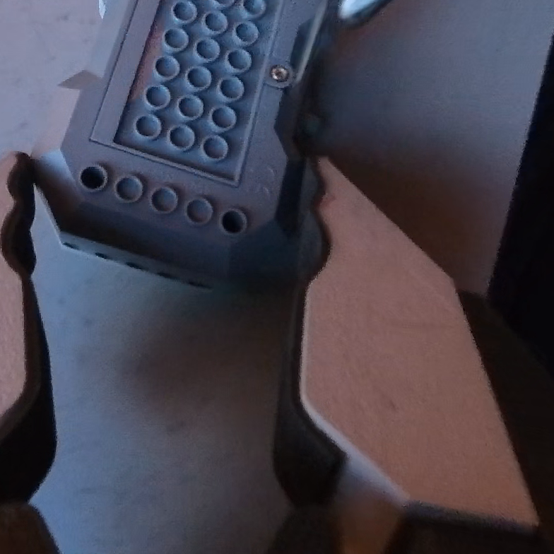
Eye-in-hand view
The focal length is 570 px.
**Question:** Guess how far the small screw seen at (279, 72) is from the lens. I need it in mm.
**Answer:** Around 133mm.

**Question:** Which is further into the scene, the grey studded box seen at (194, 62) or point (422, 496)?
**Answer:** The grey studded box seen at (194, 62) is more distant.

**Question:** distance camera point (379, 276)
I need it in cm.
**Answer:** Roughly 9.9cm.

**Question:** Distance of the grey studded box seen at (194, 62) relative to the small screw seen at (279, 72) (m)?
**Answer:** They're about 0.020m apart.

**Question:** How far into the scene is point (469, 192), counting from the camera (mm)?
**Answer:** Looks like 168mm.

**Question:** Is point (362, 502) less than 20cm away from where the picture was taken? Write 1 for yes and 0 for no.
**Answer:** 1

